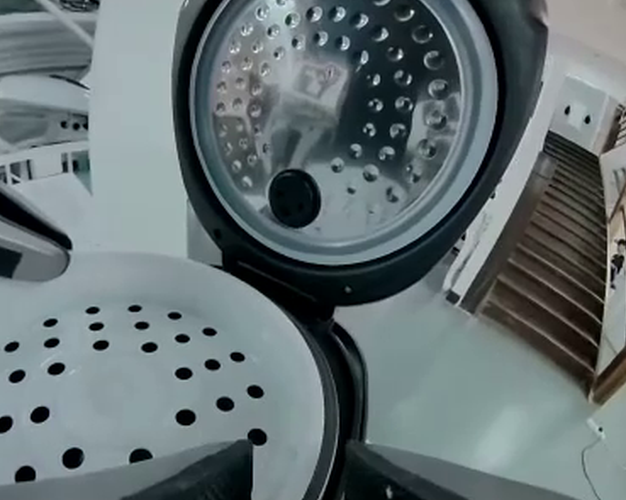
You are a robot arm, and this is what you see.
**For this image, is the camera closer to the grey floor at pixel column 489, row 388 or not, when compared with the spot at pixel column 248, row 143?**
No

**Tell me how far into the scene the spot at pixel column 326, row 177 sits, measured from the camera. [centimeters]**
It's 18.9 centimeters away.

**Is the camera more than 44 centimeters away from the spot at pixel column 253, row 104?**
No

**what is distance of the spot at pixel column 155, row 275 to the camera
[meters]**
Depth: 0.189 meters.

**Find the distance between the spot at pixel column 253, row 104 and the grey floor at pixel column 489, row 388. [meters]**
Just about 1.714 meters.

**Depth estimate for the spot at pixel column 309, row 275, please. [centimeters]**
I'd estimate 20.8 centimeters.

